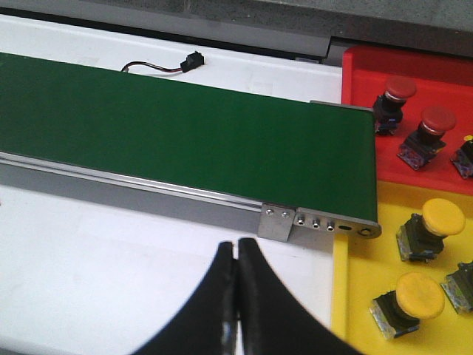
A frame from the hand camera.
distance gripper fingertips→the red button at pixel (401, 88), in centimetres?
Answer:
40.6 centimetres.
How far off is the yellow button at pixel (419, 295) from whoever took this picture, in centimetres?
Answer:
29.6 centimetres.
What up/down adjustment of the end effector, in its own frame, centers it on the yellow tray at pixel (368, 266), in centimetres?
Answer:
Down by 16.3 centimetres.
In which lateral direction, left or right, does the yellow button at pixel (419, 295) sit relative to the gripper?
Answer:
Right.
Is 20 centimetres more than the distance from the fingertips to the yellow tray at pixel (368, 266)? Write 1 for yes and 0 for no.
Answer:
0
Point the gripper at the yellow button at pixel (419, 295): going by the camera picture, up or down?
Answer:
Down.
